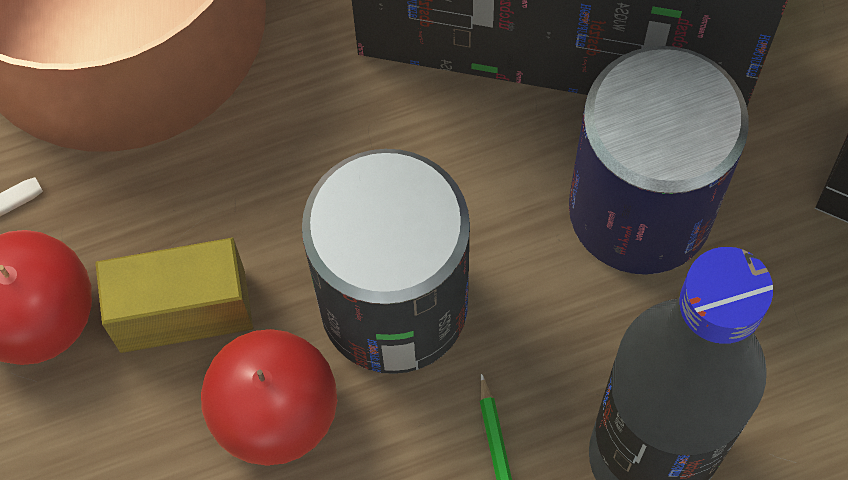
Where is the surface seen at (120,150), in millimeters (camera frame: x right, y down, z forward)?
(-160, -47, 817)

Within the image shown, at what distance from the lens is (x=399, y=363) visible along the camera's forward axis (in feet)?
2.458

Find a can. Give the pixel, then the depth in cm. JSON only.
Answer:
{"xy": [389, 259], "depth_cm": 67.3}

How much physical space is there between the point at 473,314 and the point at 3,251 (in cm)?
23.0

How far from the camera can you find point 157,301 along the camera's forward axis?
2.413 feet

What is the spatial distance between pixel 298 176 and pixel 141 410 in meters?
0.146

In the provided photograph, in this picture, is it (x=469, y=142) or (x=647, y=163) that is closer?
(x=647, y=163)

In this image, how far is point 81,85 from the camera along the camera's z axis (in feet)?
2.442

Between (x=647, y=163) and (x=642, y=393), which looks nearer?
(x=642, y=393)

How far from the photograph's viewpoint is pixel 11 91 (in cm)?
76.7

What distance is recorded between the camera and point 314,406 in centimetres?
71.3

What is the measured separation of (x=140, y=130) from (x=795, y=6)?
358 mm

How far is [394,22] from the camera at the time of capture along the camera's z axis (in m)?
0.795

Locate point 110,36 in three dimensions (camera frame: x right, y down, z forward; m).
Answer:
(-0.169, -0.110, 0.839)

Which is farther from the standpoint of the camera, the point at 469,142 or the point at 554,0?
the point at 469,142

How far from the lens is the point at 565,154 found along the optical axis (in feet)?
2.664

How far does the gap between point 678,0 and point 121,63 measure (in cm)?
26.3

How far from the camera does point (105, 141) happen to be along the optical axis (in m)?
0.805

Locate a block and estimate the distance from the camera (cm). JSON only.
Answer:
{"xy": [174, 295], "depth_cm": 73.6}
